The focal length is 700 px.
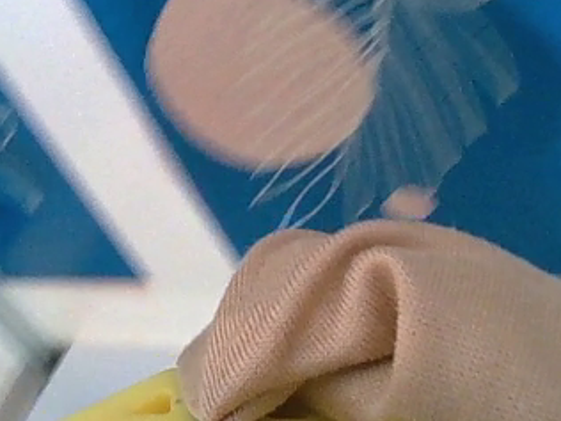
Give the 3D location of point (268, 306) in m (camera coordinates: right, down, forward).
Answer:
(-0.001, 0.010, 0.076)

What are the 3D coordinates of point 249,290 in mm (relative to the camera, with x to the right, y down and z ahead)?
(-4, 9, 80)

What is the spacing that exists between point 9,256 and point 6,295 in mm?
101

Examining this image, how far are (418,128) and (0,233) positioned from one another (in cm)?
51.7

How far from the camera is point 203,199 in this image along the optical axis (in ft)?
2.069

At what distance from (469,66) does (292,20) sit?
119 mm

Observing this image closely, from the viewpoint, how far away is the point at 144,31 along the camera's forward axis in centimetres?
50.8

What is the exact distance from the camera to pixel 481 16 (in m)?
0.426

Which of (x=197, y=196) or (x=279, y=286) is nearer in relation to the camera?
(x=279, y=286)

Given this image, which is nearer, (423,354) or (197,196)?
(423,354)

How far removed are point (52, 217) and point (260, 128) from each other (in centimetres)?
30.1

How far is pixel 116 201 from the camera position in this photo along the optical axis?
0.674 m

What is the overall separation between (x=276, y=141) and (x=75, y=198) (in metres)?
0.251

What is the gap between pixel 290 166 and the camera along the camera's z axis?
1.855ft

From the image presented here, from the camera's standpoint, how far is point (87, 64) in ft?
1.805

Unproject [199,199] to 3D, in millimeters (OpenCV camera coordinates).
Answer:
(-74, -10, 633)

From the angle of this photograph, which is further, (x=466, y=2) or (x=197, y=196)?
(x=197, y=196)

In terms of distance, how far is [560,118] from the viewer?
46.2cm

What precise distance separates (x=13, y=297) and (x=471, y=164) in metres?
0.635

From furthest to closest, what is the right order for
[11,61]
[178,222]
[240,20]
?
[178,222] > [11,61] > [240,20]

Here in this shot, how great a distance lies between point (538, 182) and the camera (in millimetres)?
505

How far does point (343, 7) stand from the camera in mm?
448

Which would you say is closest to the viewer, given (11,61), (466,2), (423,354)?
(423,354)
